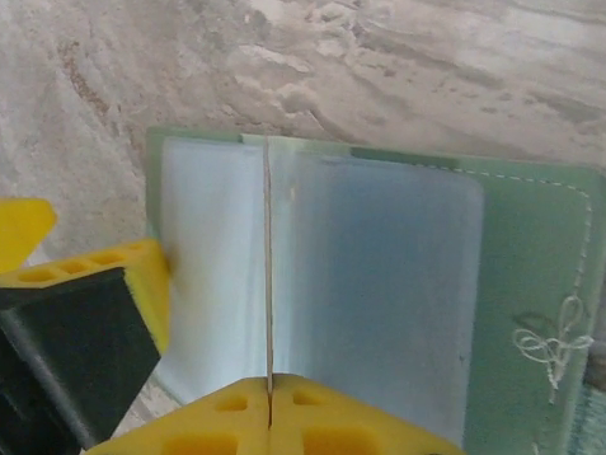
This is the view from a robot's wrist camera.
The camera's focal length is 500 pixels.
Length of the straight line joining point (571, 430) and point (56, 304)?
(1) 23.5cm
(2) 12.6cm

2

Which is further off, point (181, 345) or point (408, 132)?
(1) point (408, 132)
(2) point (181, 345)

2

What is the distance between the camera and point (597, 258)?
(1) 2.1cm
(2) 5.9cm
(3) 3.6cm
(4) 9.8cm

4

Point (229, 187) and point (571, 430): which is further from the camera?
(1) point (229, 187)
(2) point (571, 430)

1

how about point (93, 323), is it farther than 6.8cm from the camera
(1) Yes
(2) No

1

